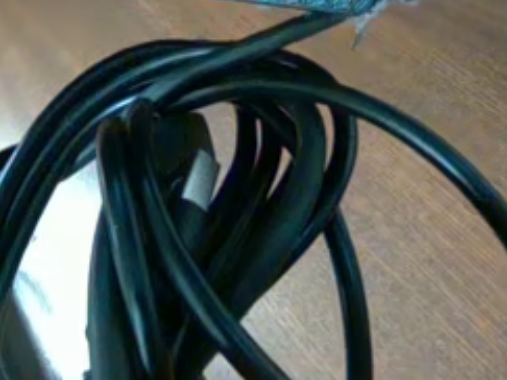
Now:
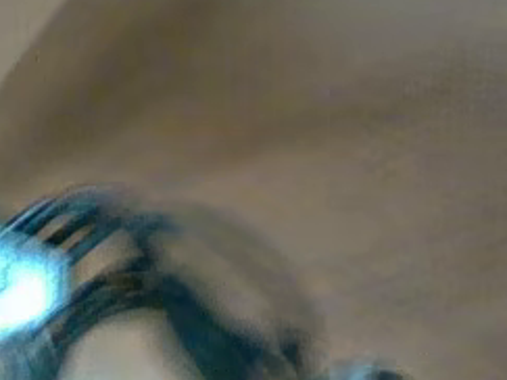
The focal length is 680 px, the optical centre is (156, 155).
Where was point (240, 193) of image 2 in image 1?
out of view
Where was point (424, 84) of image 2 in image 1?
out of view
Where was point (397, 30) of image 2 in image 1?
out of view
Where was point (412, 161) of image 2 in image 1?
out of view
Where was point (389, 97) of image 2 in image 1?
out of view
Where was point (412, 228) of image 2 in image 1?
out of view
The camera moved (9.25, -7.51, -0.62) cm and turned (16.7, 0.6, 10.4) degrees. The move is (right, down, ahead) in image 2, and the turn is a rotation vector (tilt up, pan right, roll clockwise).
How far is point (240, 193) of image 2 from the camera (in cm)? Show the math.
Match in image 1: out of view, so can't triangulate
Depth ≈ 45.8 cm
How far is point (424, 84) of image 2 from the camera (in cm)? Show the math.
Match in image 1: out of view, so can't triangulate
Depth ≈ 40.9 cm
